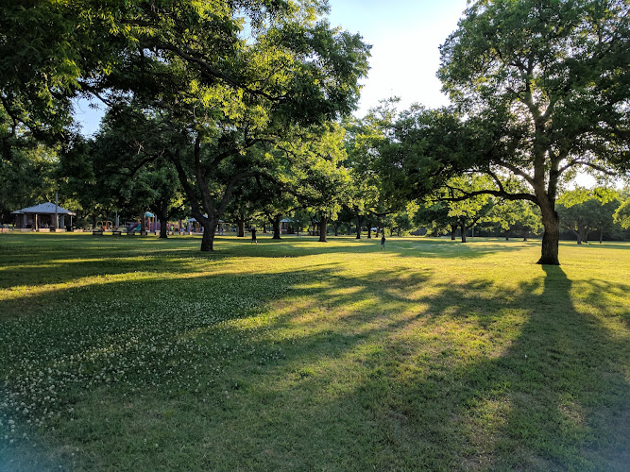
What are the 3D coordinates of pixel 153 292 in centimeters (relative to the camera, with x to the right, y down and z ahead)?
(-456, 159, 948)

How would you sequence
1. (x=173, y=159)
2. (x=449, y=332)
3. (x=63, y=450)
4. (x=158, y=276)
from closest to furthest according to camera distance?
(x=63, y=450), (x=449, y=332), (x=158, y=276), (x=173, y=159)

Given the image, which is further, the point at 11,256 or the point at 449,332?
the point at 11,256

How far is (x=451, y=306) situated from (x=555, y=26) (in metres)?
14.3

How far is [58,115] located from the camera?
27.0 ft

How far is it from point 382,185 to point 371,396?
1371 cm

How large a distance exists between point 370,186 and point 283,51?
11.0 m

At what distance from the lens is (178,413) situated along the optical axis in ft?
11.7

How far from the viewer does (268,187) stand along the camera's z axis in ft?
80.4

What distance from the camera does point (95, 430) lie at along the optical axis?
3271mm

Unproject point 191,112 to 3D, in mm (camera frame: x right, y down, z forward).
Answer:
(-4408, -4391, 11969)

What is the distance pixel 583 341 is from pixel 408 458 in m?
5.17

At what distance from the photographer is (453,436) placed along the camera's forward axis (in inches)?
130

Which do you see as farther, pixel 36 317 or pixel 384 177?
pixel 384 177

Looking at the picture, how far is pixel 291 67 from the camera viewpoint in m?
10.7

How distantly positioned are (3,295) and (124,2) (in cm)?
772

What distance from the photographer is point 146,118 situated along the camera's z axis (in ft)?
52.5

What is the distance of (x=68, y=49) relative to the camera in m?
5.28

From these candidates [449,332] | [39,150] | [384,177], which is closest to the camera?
[449,332]

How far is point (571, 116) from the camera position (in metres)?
11.9

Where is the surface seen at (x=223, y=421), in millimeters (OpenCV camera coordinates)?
(-938, 1900, 3439)

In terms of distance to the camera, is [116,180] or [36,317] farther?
[116,180]

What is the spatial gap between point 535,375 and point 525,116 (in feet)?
50.2
